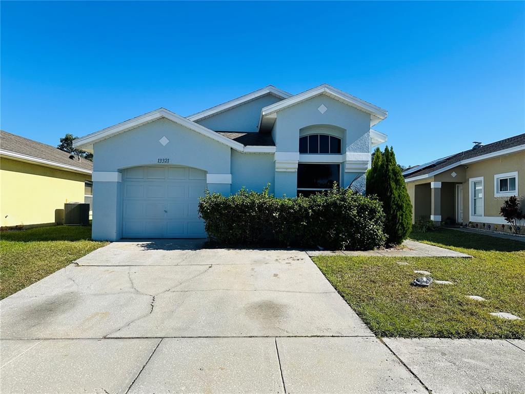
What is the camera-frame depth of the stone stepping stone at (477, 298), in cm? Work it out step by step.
Edge pixels: (466, 296), (485, 299)
Physical size across the view: about 33.2 cm
Apparent size = sqrt((485 - 466)^2 + (299 - 296)^2) = 19 px
Focal length: about 290 px
Distance = focal length * physical size / apparent size = 290 * 33.2 / 19 = 506.7 cm
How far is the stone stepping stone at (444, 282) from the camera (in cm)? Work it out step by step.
Edge pixels: (434, 282), (452, 283)
Physical size across the view: about 36.7 cm
Apparent size = sqrt((452 - 434)^2 + (283 - 282)^2) = 18 px
Distance = focal length * physical size / apparent size = 290 * 36.7 / 18 = 591.3 cm
